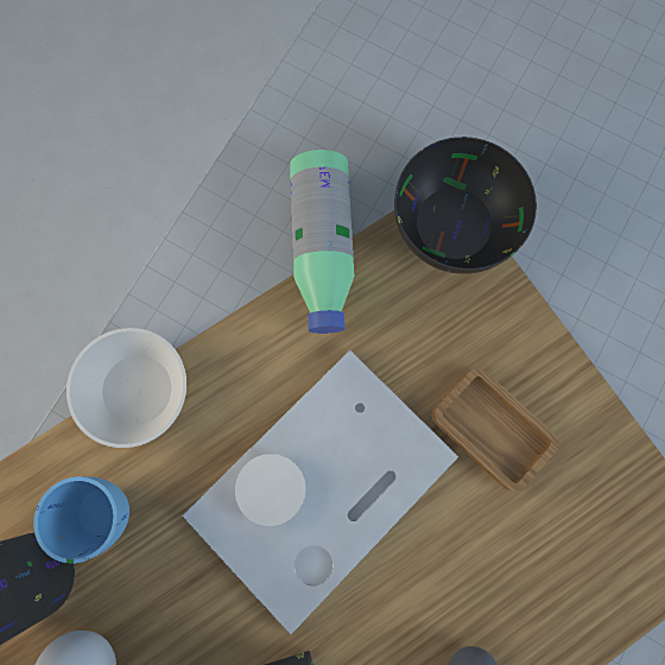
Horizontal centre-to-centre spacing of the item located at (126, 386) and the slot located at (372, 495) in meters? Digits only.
0.21
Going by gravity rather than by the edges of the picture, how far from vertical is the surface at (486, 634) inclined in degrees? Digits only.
90
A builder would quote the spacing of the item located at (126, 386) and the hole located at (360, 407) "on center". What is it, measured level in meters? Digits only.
0.19
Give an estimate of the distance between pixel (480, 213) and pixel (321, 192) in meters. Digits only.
0.15
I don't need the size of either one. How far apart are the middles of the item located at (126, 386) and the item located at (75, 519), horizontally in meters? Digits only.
0.10
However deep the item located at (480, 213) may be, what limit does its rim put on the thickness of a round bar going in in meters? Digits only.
0.11
